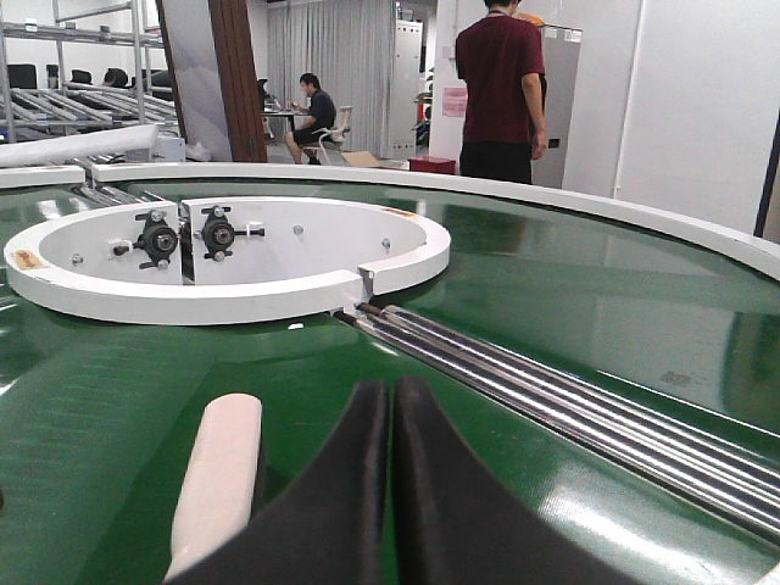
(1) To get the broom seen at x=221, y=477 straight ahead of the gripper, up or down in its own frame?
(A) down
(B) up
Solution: A
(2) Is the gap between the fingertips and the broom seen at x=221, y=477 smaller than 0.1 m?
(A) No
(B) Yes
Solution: A
